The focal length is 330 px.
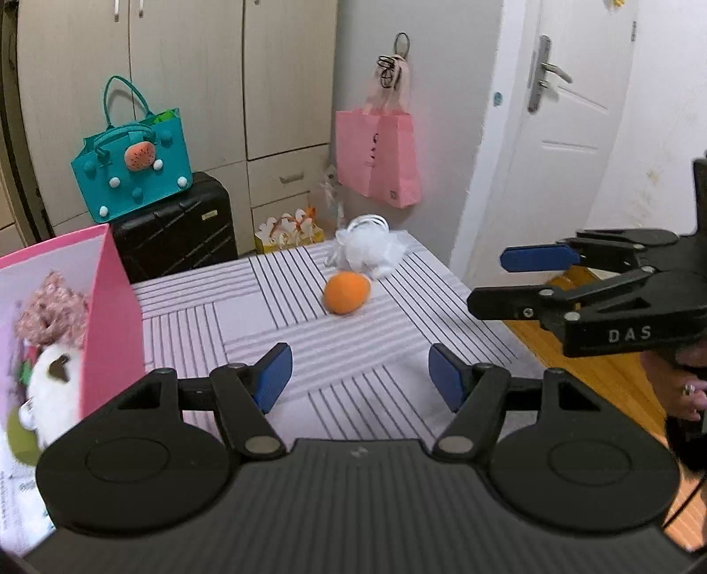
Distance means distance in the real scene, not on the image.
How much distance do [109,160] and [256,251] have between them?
2.402 ft

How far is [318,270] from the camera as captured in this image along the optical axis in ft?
1.254

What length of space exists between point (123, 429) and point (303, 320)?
0.268m

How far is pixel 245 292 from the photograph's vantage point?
0.342 m

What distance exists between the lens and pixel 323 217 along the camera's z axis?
126.6cm

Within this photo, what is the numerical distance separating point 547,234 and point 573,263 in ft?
3.788

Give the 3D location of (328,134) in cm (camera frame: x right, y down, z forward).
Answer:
(-11.1, -53.0, 118.8)

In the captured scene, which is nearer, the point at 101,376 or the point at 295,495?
the point at 295,495

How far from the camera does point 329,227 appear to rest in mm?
1265

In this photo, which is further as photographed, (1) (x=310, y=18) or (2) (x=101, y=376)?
(1) (x=310, y=18)

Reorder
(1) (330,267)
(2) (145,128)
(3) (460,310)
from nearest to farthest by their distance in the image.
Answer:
(3) (460,310), (1) (330,267), (2) (145,128)

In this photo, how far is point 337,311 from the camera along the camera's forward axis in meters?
0.323

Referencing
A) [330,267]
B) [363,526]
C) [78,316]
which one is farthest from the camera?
[330,267]

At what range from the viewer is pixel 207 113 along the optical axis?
851 millimetres

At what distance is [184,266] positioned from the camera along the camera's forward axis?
83.5 cm

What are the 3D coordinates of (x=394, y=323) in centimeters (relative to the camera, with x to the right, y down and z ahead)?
(3.8, 5.1, 32.7)

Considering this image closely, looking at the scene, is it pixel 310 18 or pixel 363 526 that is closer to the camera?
pixel 363 526

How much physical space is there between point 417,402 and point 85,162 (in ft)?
2.671

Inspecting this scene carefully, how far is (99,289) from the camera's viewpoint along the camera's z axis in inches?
7.10

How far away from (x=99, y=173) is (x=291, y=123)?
2.238 ft

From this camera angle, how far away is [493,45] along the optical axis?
1.827 ft

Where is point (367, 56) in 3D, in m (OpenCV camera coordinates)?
(0.034, -0.704, 0.908)

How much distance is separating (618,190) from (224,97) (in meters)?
1.637
